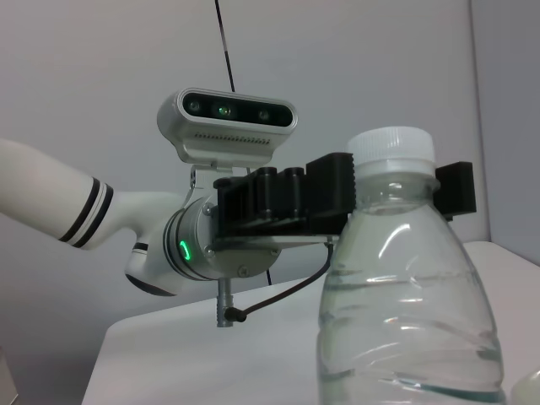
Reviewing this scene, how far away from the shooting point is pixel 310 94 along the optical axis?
750 mm

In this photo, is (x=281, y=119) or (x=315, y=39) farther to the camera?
(x=315, y=39)

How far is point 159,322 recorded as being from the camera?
0.72 metres

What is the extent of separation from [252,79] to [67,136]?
0.886 ft

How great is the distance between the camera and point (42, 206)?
390 millimetres

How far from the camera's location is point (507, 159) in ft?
2.40

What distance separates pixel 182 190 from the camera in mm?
756

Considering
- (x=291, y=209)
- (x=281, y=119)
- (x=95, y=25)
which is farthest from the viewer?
(x=95, y=25)

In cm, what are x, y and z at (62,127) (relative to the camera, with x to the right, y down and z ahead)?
(-29.4, -10.5, 71.1)

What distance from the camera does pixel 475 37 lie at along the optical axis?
0.74 m

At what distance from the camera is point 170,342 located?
0.66 metres

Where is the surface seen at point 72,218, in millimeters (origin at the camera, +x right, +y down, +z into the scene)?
(-156, 12, 394)

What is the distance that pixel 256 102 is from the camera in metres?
0.31

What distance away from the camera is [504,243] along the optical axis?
0.78 metres

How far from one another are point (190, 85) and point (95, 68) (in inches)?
5.00

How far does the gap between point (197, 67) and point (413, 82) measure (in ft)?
1.03

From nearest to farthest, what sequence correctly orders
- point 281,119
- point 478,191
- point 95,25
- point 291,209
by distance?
point 291,209 < point 281,119 < point 95,25 < point 478,191

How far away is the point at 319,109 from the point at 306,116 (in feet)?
0.07

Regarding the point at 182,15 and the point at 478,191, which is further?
the point at 478,191

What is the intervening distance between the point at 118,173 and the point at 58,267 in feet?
0.54

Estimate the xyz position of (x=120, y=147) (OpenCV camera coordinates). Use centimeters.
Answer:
(-22.0, -8.0, 72.8)

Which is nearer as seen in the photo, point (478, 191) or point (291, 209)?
point (291, 209)

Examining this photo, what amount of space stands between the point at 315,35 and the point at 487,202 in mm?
371
